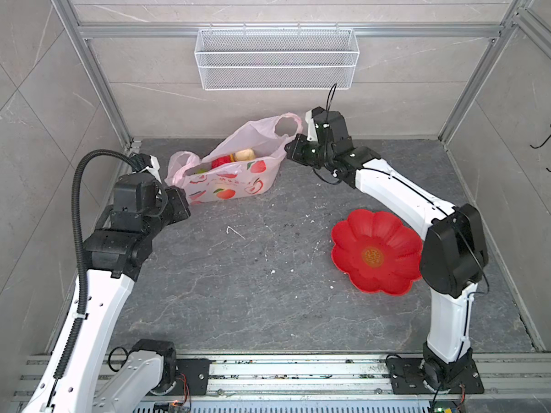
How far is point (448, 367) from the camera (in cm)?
63.5
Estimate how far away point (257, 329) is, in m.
0.819
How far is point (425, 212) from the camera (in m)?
0.540
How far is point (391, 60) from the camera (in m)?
1.031
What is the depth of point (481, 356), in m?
0.794
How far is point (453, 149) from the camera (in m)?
1.257
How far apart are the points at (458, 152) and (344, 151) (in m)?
0.742
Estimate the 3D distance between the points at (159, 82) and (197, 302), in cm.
68.8
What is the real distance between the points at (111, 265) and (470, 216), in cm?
53.9
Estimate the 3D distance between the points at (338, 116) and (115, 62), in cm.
73.7
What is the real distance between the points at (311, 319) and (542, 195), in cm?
67.1
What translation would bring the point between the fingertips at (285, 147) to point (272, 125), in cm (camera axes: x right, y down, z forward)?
-3.4, -6.3, 3.7
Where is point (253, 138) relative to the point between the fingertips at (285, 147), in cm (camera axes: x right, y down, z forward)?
-8.9, -3.1, 6.9
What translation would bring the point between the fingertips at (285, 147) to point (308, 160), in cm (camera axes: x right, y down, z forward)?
4.9, 3.9, -10.5
